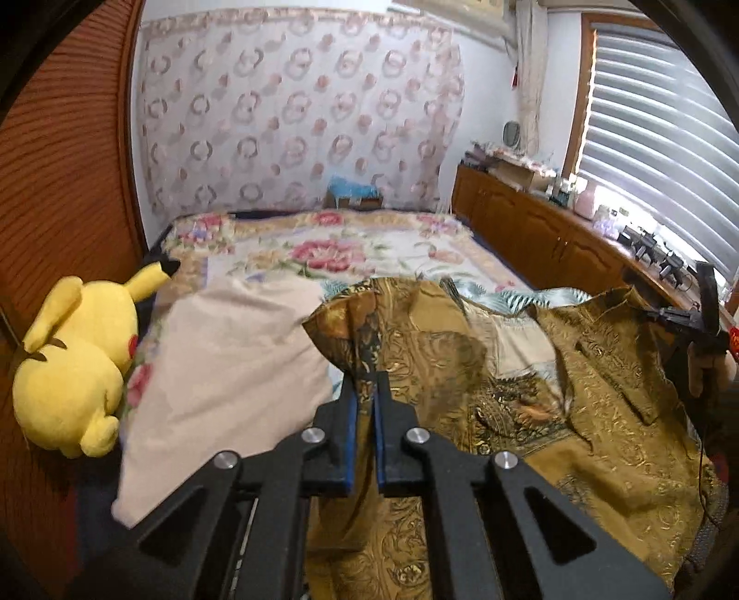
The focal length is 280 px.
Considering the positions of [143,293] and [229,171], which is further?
[229,171]

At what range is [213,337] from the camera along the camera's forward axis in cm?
23.2

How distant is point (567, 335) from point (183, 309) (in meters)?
0.499

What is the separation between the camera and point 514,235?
1.653 meters

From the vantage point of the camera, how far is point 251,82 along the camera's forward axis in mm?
1282

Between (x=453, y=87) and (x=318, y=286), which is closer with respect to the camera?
(x=318, y=286)

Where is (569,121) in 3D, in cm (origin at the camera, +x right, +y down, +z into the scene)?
(145.7, -132.9, 131.1)

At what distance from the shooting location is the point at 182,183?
60.17 inches

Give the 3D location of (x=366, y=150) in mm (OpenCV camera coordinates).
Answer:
(-5, -1118, 1822)

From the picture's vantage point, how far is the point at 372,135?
1767mm

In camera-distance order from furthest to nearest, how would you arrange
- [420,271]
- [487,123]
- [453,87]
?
[487,123] > [453,87] > [420,271]

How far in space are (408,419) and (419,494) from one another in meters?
0.025

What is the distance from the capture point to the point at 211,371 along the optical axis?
0.674ft

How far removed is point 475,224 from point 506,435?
211.0 cm

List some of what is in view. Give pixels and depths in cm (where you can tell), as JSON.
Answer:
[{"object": "mustard-gold brocade garment", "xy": [531, 416], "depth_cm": 22.6}, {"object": "bed", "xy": [360, 245], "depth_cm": 112.8}, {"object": "yellow plush toy", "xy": [74, 365]}, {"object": "smooth beige pillow", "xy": [231, 369], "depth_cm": 20.9}]

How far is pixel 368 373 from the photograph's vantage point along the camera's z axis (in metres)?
0.104

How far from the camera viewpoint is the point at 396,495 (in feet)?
0.198

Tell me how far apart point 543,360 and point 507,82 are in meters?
2.612
